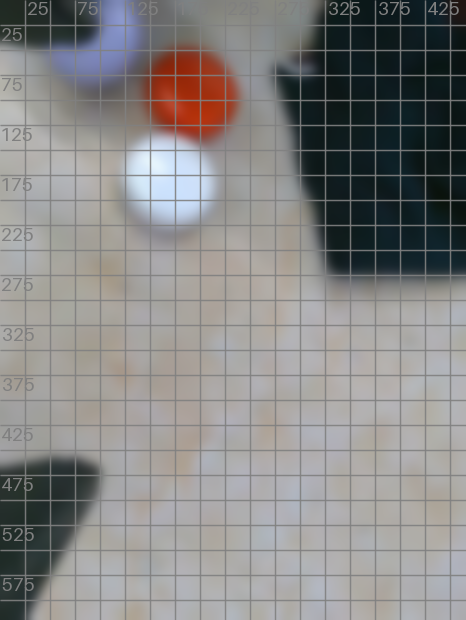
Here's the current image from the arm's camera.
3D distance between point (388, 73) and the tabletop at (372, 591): 27 centimeters.
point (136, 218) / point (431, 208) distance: 17 centimeters.
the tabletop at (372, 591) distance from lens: 40 centimeters.
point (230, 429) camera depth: 38 centimeters.
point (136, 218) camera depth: 38 centimeters.
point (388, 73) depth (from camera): 42 centimeters.
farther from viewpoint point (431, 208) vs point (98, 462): Point (431, 208).
